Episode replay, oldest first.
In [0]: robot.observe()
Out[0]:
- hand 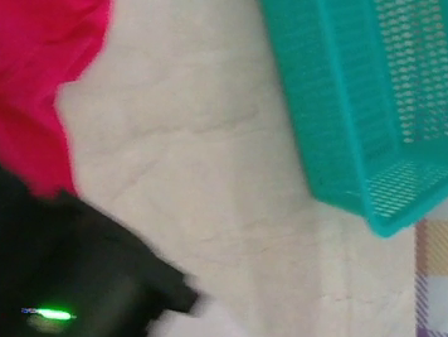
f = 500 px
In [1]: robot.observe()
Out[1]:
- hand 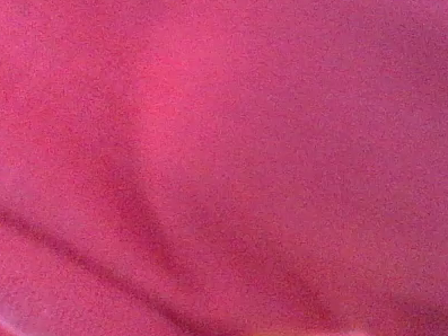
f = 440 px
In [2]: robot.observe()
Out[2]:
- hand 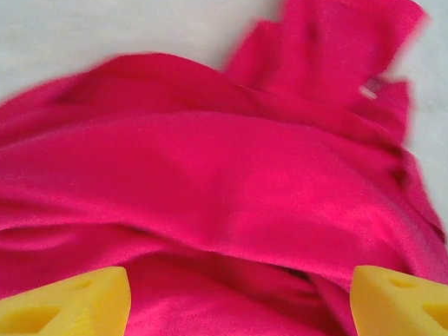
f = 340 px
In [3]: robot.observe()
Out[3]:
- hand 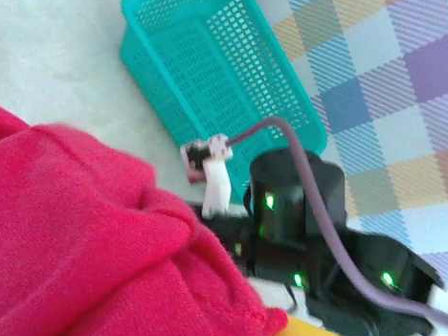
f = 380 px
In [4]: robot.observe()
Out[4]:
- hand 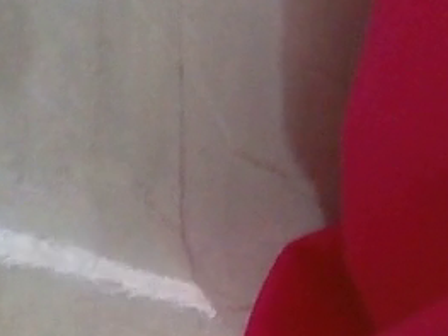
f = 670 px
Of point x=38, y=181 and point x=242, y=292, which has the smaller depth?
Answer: point x=38, y=181
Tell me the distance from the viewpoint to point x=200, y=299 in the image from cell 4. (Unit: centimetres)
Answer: approx. 11 cm
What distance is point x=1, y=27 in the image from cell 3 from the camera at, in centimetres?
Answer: approx. 47 cm
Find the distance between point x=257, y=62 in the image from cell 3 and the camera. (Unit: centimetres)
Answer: approx. 68 cm
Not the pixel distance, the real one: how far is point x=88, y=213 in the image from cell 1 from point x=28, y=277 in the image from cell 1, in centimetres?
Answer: approx. 2 cm
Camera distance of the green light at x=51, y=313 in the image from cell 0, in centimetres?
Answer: approx. 18 cm
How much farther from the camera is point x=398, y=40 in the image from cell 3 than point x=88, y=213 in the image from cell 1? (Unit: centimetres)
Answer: 55 cm
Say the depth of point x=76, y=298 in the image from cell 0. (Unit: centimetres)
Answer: approx. 19 cm
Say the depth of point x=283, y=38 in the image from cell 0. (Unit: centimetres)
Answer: approx. 52 cm
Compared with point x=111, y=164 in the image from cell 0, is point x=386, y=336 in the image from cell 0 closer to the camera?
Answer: no
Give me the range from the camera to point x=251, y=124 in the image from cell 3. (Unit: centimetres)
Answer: approx. 72 cm
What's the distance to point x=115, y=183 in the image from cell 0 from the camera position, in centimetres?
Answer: approx. 43 cm
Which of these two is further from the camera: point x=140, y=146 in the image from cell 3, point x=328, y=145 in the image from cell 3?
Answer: point x=328, y=145 in the image from cell 3
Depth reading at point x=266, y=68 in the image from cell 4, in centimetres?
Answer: approx. 10 cm
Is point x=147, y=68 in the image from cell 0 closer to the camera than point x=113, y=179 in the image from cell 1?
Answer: no
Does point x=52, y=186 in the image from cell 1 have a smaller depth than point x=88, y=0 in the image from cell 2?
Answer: yes
